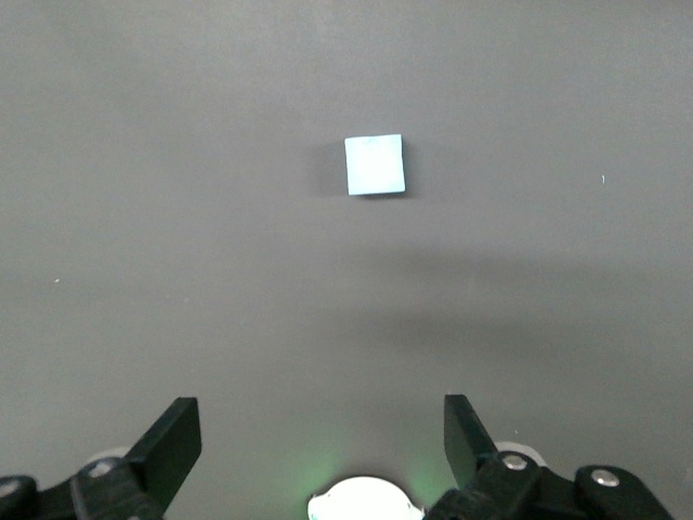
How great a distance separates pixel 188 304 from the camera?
22.49 inches

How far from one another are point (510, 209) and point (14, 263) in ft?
2.160

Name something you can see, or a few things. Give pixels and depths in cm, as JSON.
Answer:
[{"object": "blue block", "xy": [374, 166], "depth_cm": 45.4}]

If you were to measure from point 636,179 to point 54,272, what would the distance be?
2.458 ft

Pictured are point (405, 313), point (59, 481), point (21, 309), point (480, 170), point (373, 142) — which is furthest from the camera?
point (59, 481)

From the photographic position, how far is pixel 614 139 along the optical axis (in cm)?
47.0

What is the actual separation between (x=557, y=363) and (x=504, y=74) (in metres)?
0.372

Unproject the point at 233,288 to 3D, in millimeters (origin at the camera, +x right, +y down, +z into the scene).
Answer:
(-155, 32, 559)

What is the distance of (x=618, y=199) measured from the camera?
49.0 centimetres

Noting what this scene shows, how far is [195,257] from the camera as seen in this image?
55.0 centimetres

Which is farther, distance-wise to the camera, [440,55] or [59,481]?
[59,481]

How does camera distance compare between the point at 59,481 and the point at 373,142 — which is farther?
the point at 59,481

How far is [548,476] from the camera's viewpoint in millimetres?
106

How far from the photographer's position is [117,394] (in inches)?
24.57

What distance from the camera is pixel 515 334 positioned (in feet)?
1.805

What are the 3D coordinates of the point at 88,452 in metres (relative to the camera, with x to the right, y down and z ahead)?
(-0.416, 0.298, 0.661)

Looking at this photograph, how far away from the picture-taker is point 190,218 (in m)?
0.534

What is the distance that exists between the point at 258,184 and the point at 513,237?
12.59 inches
